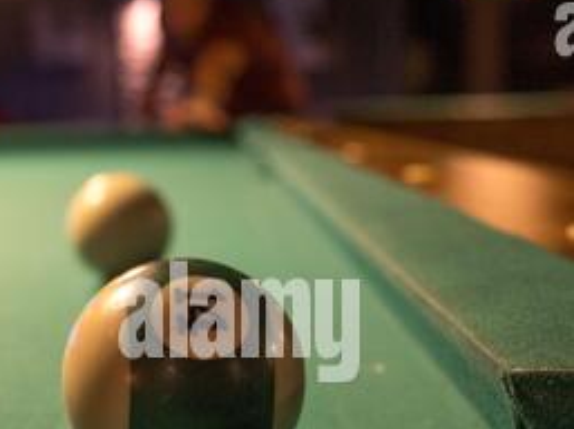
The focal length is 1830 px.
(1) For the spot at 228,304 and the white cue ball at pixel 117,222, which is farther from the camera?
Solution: The white cue ball at pixel 117,222 is further.
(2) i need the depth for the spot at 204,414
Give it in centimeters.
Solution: Approximately 63.5 centimeters.
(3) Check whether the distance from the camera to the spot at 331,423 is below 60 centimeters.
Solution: No
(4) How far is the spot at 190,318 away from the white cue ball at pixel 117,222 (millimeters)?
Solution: About 355 millimeters.
